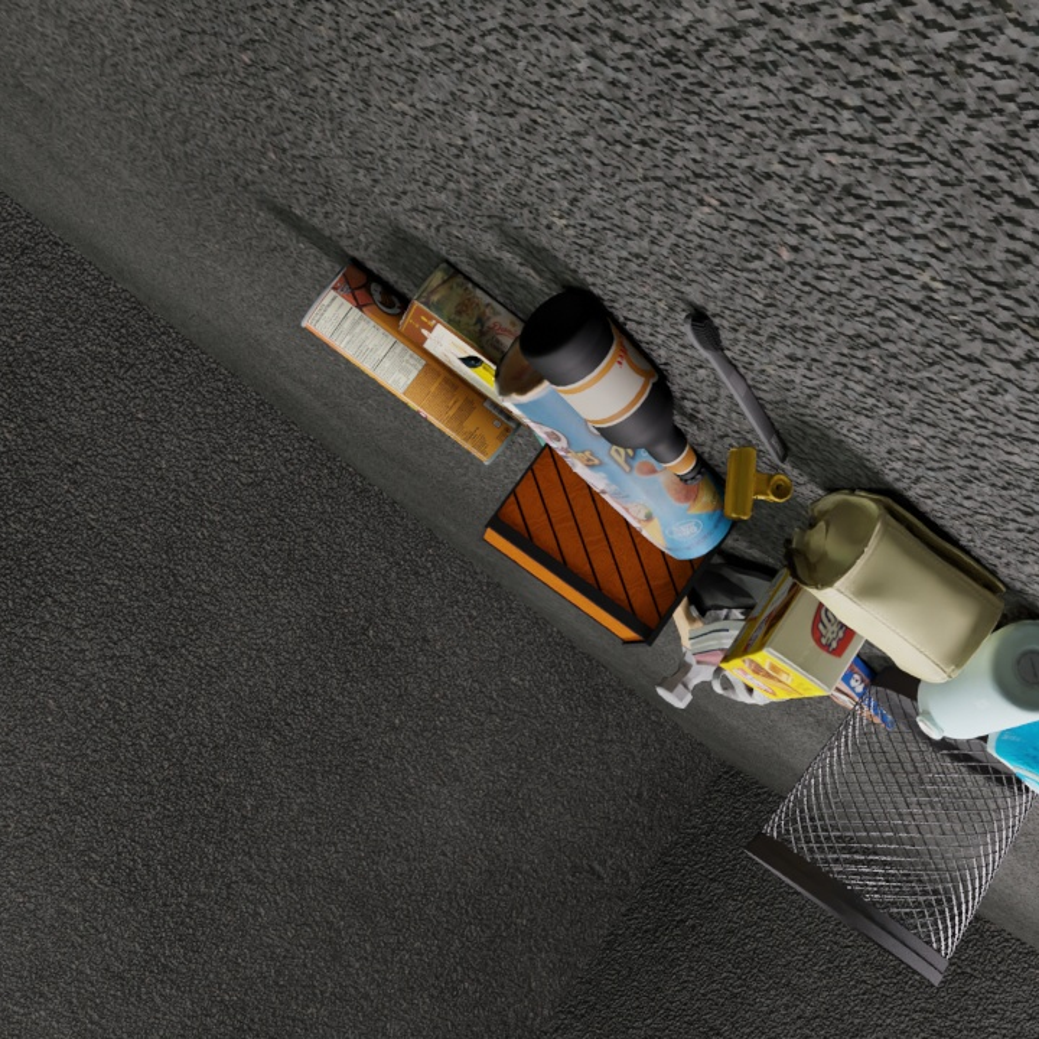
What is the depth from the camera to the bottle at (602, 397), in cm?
92.8
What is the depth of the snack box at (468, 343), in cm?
109.5
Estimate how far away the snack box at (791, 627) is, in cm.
109.5
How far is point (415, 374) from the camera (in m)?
1.204
